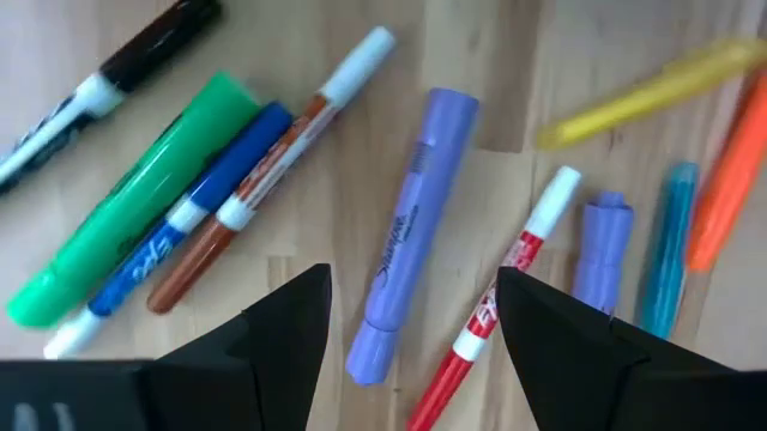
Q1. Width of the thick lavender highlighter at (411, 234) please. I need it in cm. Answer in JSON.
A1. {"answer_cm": 1.7}

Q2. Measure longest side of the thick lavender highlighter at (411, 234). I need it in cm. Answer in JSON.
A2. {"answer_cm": 12.3}

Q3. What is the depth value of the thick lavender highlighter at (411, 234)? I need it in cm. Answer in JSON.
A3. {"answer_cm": 14.8}

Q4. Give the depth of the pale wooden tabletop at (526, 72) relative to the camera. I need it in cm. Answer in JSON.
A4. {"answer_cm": 15.3}

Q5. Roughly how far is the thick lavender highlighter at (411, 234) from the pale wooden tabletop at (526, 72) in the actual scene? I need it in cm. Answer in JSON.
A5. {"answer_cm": 7.9}

